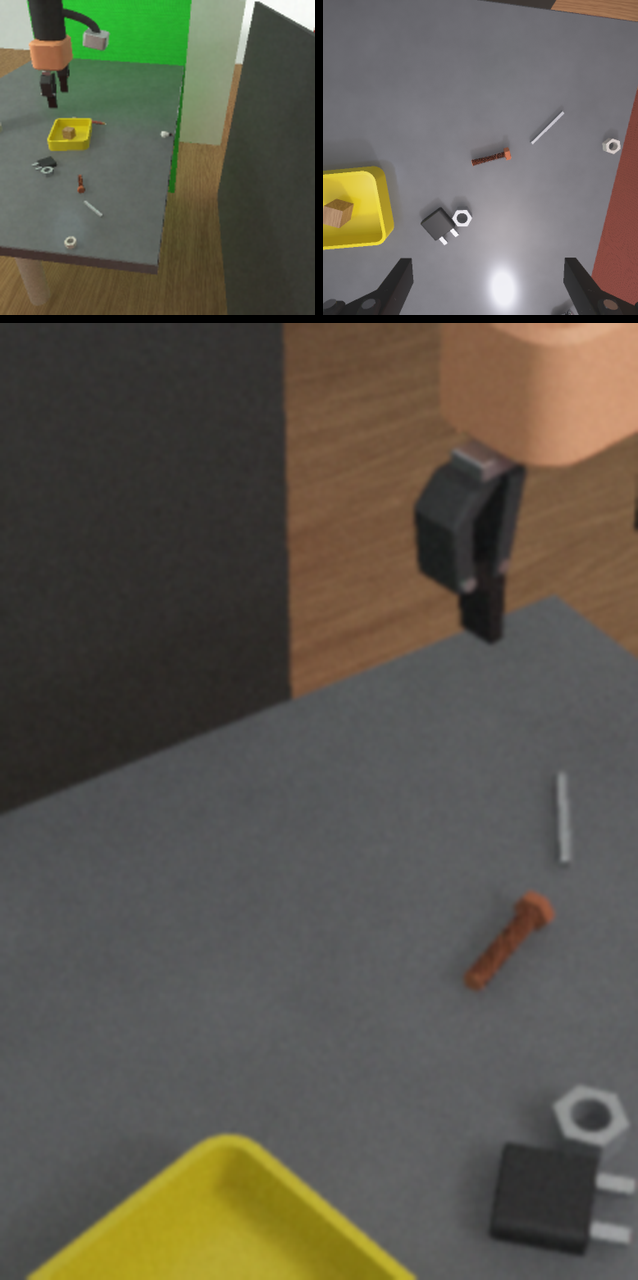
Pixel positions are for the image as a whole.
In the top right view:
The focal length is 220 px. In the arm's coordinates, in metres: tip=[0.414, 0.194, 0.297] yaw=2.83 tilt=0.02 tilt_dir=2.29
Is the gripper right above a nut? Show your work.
Nut: at (462, 221)
Spot straight below the gripper: (483, 171)
Error right in the image ≈ -0.032 m
Error up in the image ≈ -0.076 m
Image right, in the arm's axes = (cos(yaw), sin(yaw)) = (cos(2.83), sin(2.83)) = (-0.952, 0.307)
Image up, in the arm's axes = (-sin(yaw), cos(yaw)) = (-0.307, -0.952)
Move = error right × image right + error up × image up = -0.032 × (-0.952, 0.307) + (-0.076) × (-0.307, -0.952) = (0.054, 0.063) m
New position = tip + move = (0.414, 0.194) + (0.054, 0.063) = (0.468, 0.257) m
Length of the move = √(0.054² + 0.063²) = 0.083 m
Lined up (within 0.02 m)? 0.083 ≥ 0.02, so no
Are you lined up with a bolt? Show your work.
Bolt: at (493, 157)
Spot straight below the gripper: (483, 171)
Error right in the image ≈ 0.014 m
Error up in the image ≈ 0.023 m
Image right, in the arm's axes = (cos(yaw), sin(yaw)) = (cos(2.83), sin(2.83)) = (-0.952, 0.307)
Image up, in the arm's axes = (-sin(yaw), cos(yaw)) = (-0.307, -0.952)
Move = error right × image right + error up × image up = 0.014 × (-0.952, 0.307) + 0.023 × (-0.307, -0.952) = (-0.020, -0.018) m
New position = tip + move = (0.414, 0.194) + (-0.020, -0.018) = (0.394, 0.176) m
Length of the move = √((-0.020)² + (-0.018)²) = 0.027 m
Lined up (within 0.02 m)? 0.027 ≥ 0.02, so no
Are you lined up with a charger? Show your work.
Charger: at (439, 225)
Spot straight below the gripper: (483, 171)
Error right in the image ≈ -0.066 m
Error up in the image ≈ -0.078 m
Image right, in the arm's axes = (cos(yaw), sin(yaw)) = (cos(2.83), sin(2.83)) = (-0.952, 0.307)
Image up, in the arm's axes = (-sin(yaw), cos(yaw)) = (-0.307, -0.952)
Move = error right × image right + error up × image up = -0.066 × (-0.952, 0.307) + (-0.078) × (-0.307, -0.952) = (0.087, 0.054) m
New position = tip + move = (0.414, 0.194) + (0.087, 0.054) = (0.501, 0.248) m
Length of the move = √(0.087² + 0.054²) = 0.102 m
Lined up (within 0.02 m)? 0.102 ≥ 0.02, so no
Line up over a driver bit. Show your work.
Driver bit: at (547, 127)
Spot straight below the gripper: (483, 171)
Error right in the image ≈ 0.090 m
Error up in the image ≈ 0.064 m
Image right, in the arm's axes = (cos(yaw), sin(yaw)) = (cos(2.83), sin(2.83)) = (-0.952, 0.307)
Image up, in the arm's axes = (-sin(yaw), cos(yaw)) = (-0.307, -0.952)
Move = error right × image right + error up × image up = 0.090 × (-0.952, 0.307) + 0.064 × (-0.307, -0.952) = (-0.105, -0.033) m
New position = tip + move = (0.414, 0.194) + (-0.105, -0.033) = (0.309, 0.161) m
Length of the move = √((-0.105)² + (-0.033)²) = 0.110 m
Lined up already (within 0.02 m)? 0.110 ≥ 0.02, so no
